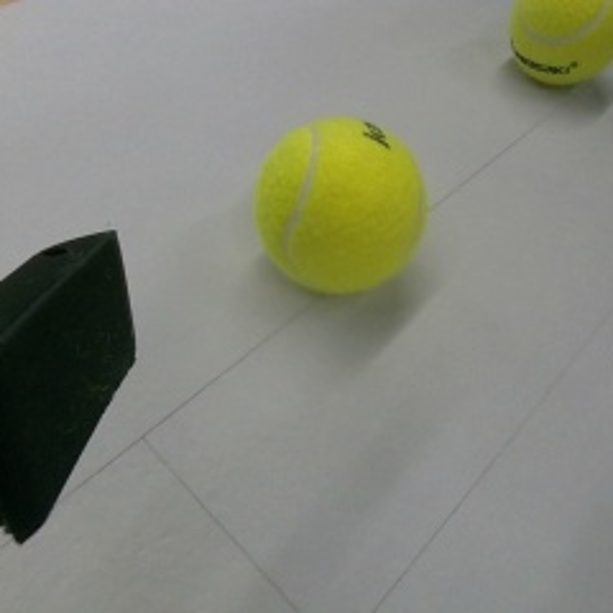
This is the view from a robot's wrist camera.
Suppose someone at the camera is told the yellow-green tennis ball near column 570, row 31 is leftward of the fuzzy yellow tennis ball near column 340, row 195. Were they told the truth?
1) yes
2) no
2
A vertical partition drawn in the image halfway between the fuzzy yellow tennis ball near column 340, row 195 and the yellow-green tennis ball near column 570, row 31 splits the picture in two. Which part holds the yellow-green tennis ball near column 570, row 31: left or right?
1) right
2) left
1
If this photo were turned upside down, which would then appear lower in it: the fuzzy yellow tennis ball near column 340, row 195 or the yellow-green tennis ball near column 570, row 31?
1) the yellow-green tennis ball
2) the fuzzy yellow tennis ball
1
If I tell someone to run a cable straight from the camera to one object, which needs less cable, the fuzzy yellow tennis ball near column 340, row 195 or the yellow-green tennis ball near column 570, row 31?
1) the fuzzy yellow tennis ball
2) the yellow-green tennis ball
1
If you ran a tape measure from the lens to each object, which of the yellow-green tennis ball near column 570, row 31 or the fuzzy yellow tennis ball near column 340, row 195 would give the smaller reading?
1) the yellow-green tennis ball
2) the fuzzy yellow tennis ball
2
